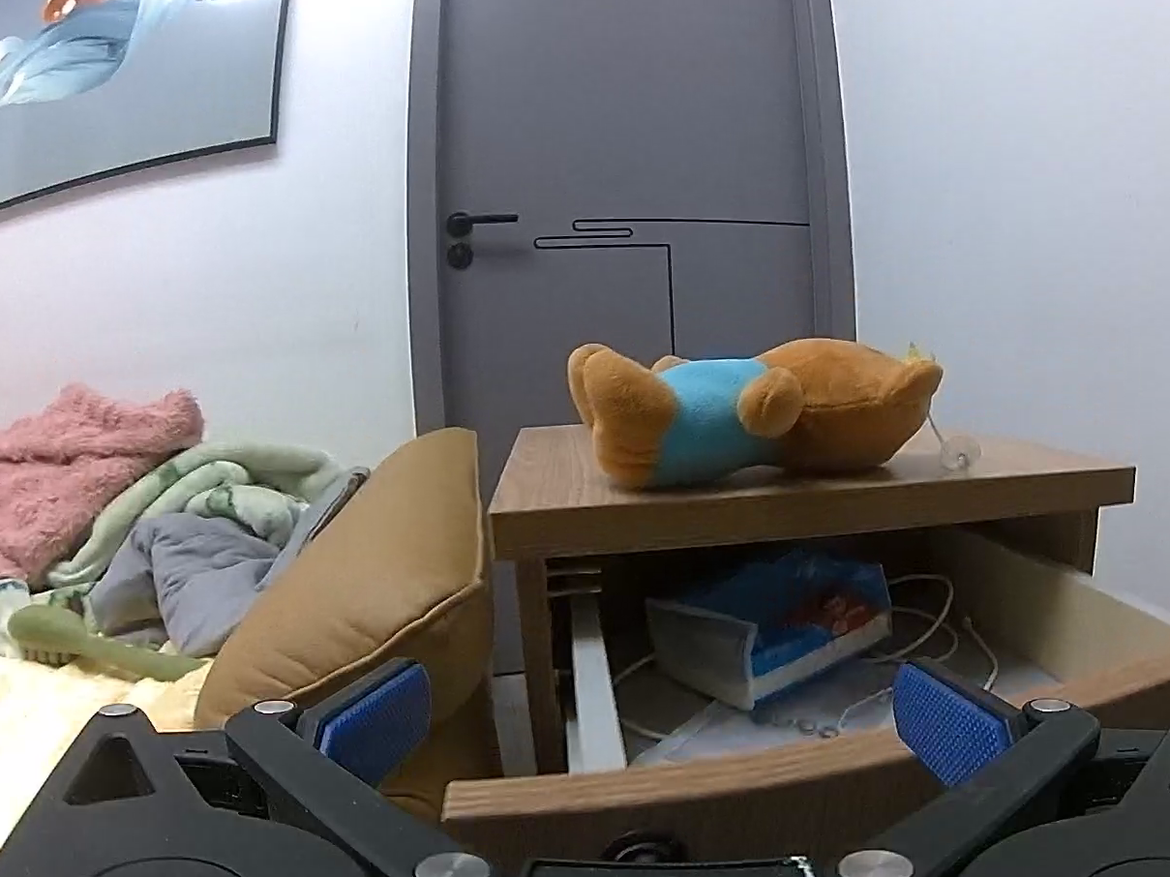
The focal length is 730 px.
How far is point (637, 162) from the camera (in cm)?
141.8
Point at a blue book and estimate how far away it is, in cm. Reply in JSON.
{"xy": [772, 629], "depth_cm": 43.8}
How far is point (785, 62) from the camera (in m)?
1.46
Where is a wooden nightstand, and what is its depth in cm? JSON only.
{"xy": [1029, 479], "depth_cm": 39.4}
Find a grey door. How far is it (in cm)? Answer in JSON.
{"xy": [620, 157], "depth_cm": 140.7}
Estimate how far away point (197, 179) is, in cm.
112.2
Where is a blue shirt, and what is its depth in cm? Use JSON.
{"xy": [705, 424], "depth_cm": 36.0}
